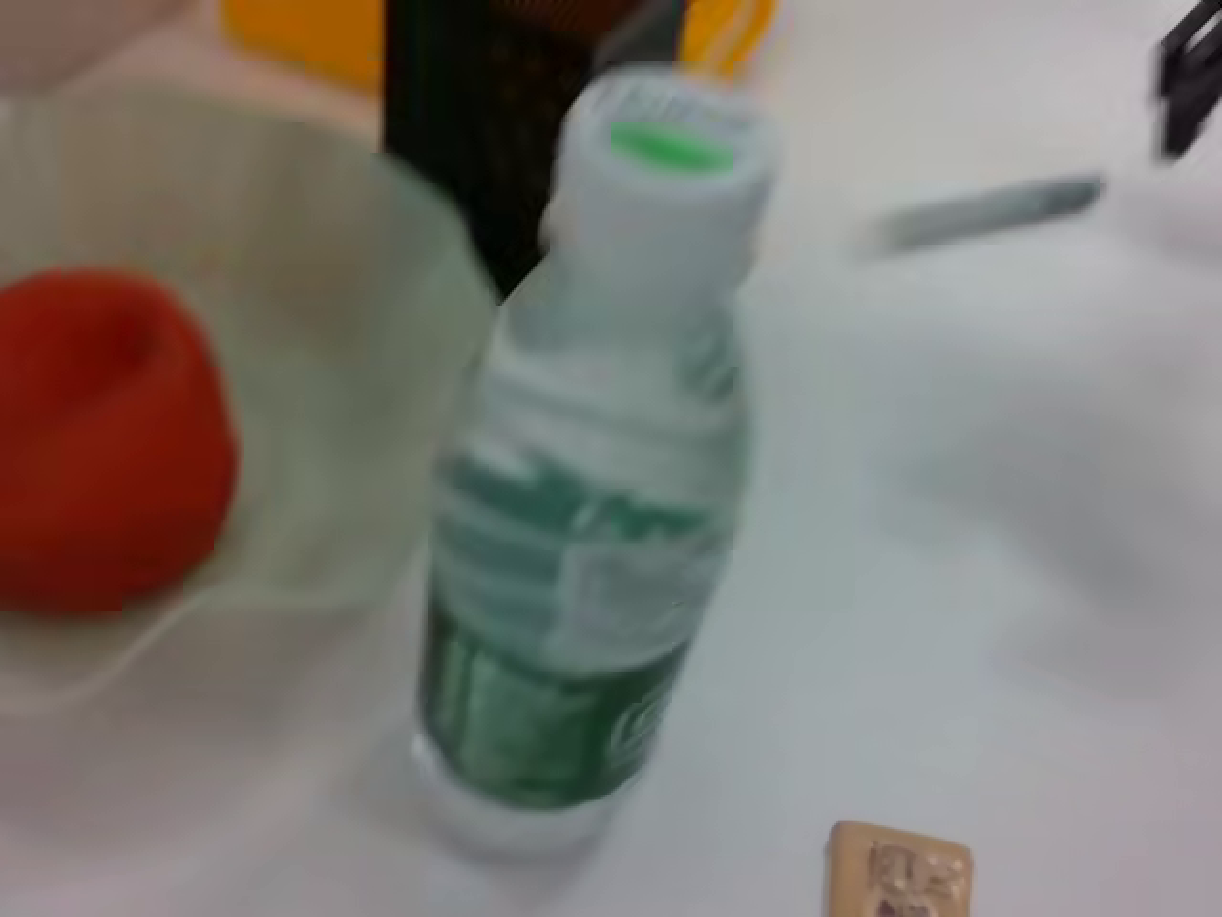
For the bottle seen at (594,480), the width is five centimetres.
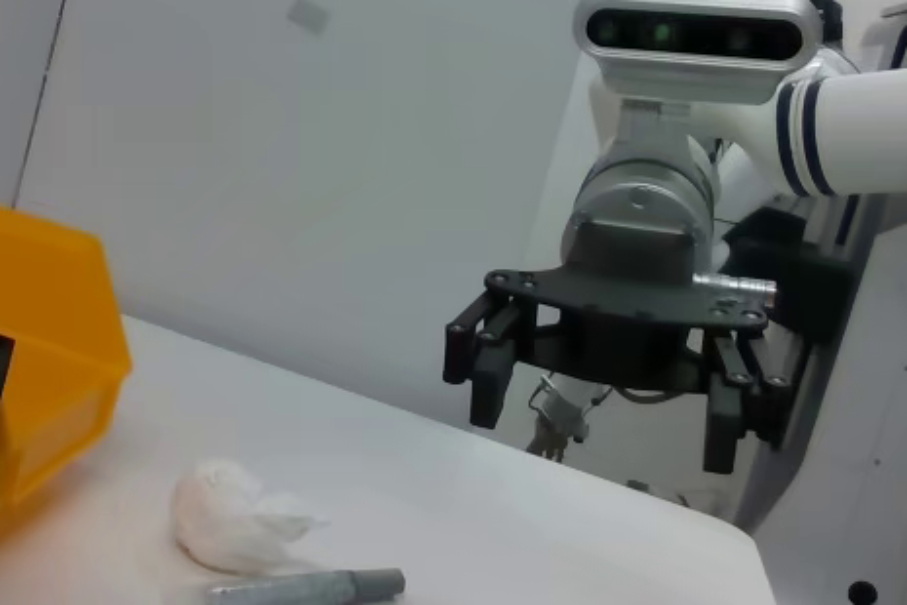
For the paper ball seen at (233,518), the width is seven centimetres.
